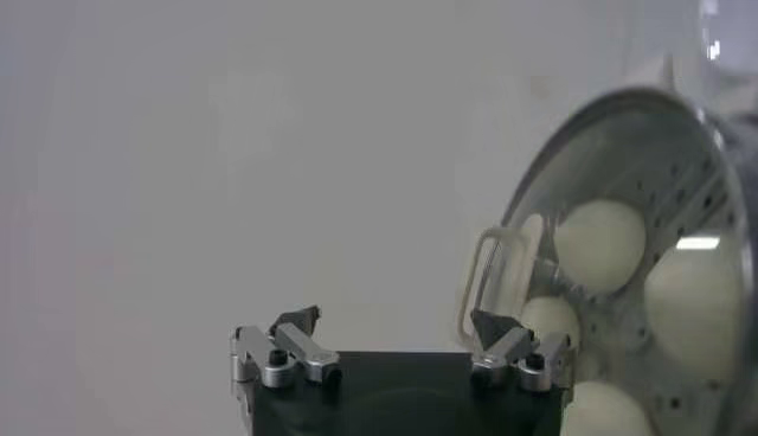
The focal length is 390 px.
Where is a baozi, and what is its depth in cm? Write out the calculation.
Location: (597, 244)
Edges: (575, 282), (623, 202)
Apparent size = √((623 − 575)² + (282 − 202)²) = 93 px
Physical size ≈ 7.6 cm
Depth = focal length × physical size / apparent size = 390 × 7.6 / 93 = 31.9 cm
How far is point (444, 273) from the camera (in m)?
0.58
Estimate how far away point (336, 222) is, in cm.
58.0
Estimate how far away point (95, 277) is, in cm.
55.3
